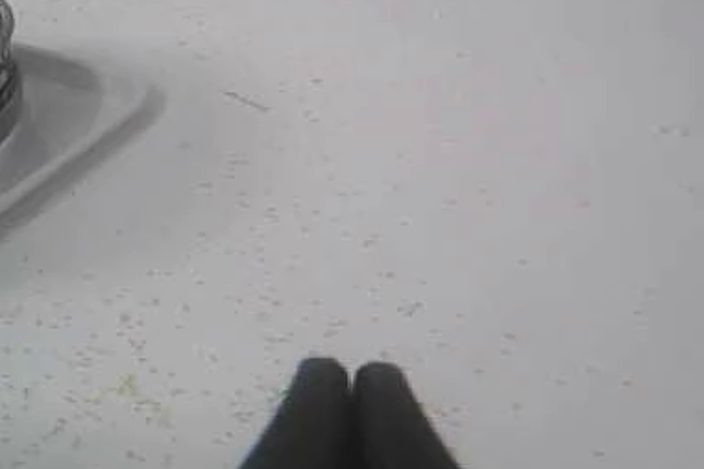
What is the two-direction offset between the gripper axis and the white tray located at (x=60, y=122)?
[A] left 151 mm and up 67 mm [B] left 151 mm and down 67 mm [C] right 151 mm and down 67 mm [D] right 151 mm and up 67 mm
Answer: B
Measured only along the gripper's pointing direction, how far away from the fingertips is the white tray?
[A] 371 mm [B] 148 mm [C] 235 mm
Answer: A
